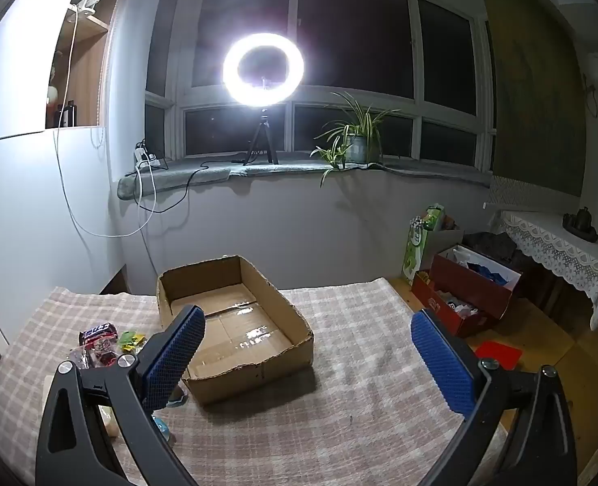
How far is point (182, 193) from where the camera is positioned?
0.742 metres

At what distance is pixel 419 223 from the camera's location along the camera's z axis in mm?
835

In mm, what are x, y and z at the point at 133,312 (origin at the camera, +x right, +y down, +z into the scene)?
(-309, 131, 379)

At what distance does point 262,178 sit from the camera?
2.494ft

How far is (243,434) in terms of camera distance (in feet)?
0.676

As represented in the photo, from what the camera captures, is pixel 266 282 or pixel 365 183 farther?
pixel 365 183

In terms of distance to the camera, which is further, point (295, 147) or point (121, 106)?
point (295, 147)

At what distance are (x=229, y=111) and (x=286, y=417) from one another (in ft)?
5.045

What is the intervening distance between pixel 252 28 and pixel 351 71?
701mm

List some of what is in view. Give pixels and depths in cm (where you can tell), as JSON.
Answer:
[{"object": "green carton", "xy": [420, 241], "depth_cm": 83.1}, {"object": "box", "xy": [230, 326], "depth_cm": 37.3}, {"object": "lace-covered table", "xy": [556, 244]}, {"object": "potted plant", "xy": [355, 139], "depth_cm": 72.3}, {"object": "tripod", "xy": [264, 124], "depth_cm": 76.9}]

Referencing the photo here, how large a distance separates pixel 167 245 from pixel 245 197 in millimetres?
333

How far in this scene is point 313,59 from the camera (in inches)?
48.90

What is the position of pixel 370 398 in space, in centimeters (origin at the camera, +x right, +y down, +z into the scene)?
(8.4, 18.7, 24.8)

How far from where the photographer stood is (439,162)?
1.608 metres

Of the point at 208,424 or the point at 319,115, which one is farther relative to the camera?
the point at 319,115

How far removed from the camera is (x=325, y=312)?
0.417 m

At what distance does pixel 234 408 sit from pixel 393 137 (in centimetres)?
173.6

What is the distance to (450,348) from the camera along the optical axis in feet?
0.237
